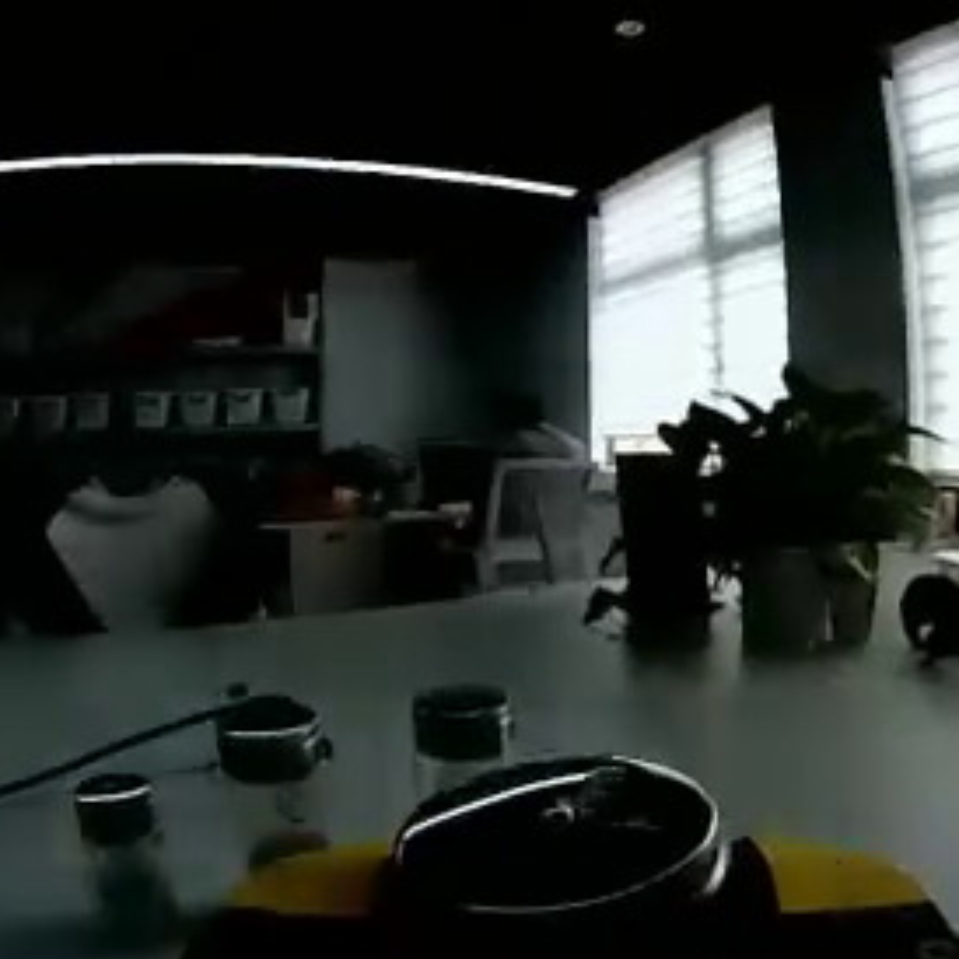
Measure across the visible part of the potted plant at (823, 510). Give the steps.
True size ≈ 32.8 cm
Endpoints: (781, 400), (870, 632)
Apparent size = √((870 - 781)² + (632 - 400)²) = 248 px
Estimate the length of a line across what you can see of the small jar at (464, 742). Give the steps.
True size ≈ 4.8 cm
Endpoints: (414, 742), (509, 742)
Apparent size = 509 - 414 = 95 px
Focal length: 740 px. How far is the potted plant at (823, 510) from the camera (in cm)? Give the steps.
Depth = focal length · true size / apparent size = 740 · 32.8 / 248 = 97.9 cm
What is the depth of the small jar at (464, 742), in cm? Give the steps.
Depth = focal length · true size / apparent size = 740 · 4.8 / 95 = 37.4 cm
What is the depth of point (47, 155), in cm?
255.6
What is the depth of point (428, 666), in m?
0.86
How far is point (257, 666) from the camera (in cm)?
83.0
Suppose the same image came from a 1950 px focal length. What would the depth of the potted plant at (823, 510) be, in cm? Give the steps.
Depth = focal length · true size / apparent size = 1950 · 32.8 / 248 = 257.9 cm
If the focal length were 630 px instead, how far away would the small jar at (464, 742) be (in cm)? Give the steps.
Depth = focal length · true size / apparent size = 630 · 4.8 / 95 = 31.8 cm
